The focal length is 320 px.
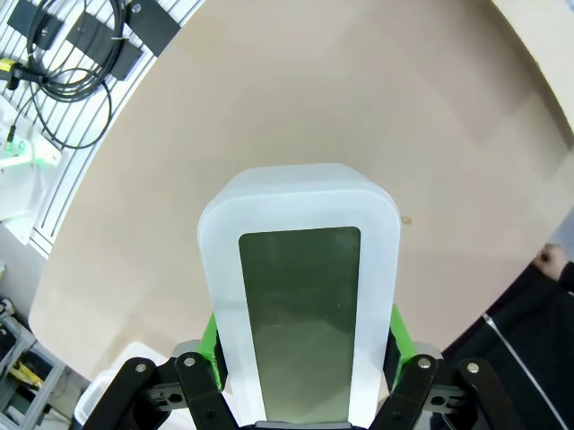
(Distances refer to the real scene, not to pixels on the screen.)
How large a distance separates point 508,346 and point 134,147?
642 millimetres

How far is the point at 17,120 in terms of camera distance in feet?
1.436

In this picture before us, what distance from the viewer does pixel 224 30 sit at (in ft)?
1.028

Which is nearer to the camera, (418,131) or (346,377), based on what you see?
(346,377)

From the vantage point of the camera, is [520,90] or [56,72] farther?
[56,72]

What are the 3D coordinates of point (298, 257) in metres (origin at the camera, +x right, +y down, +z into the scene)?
(0.003, 0.011, 0.099)

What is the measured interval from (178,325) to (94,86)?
410 millimetres

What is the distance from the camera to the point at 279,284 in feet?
0.335

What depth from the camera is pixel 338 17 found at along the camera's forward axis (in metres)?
0.311

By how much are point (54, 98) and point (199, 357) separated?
0.579 meters

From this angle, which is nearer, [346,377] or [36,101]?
[346,377]

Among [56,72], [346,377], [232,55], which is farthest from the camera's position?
[56,72]

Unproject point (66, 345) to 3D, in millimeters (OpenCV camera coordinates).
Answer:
(-394, 221, 459)

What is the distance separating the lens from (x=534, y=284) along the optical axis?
478mm

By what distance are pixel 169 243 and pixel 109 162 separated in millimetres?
128

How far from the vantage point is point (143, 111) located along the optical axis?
13.41 inches

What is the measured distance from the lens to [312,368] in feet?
0.382

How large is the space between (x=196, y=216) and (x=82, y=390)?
6.522 feet

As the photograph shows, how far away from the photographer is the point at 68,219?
382mm

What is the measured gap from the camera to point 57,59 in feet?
1.386

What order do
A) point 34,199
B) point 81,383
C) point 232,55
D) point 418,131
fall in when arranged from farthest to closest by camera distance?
point 81,383
point 34,199
point 418,131
point 232,55

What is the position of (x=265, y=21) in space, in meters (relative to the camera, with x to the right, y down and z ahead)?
(-0.023, -0.222, 0.312)

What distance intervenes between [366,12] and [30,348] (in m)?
2.168
